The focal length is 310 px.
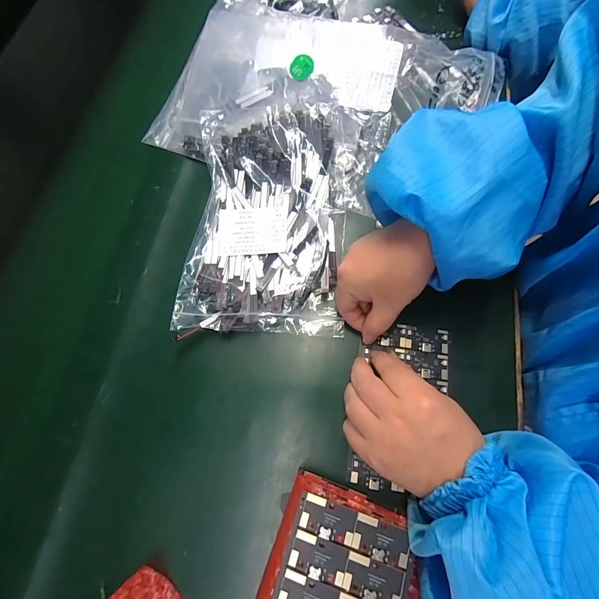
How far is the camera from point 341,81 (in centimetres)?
30.9

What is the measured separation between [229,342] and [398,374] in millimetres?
147

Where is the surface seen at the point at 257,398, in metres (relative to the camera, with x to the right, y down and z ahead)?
(-0.036, 0.086, 0.268)

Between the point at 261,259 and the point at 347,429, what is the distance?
169 mm

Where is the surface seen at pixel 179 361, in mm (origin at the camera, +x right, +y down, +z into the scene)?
(-108, 56, 278)

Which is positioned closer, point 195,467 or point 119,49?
point 195,467

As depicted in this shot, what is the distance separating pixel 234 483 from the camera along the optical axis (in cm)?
24.8

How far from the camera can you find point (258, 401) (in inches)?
10.51

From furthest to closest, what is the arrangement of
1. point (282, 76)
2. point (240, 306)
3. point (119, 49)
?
point (119, 49), point (282, 76), point (240, 306)

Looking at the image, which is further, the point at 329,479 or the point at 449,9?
the point at 449,9

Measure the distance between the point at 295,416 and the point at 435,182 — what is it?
0.675 feet

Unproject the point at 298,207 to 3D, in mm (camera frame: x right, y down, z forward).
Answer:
(-1, -92, 306)

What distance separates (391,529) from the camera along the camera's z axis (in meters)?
0.206

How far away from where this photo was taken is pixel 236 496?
0.804 feet

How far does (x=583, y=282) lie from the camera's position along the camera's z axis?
0.698ft

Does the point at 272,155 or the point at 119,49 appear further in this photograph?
the point at 119,49

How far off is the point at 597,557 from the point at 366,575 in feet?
0.409

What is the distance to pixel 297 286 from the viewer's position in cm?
27.5

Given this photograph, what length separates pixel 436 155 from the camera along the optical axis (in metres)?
0.198

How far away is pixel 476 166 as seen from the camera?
186 mm

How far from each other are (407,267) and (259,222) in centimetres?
15.8

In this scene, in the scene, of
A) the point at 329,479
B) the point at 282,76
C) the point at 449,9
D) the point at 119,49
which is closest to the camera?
the point at 329,479

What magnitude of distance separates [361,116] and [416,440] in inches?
11.53
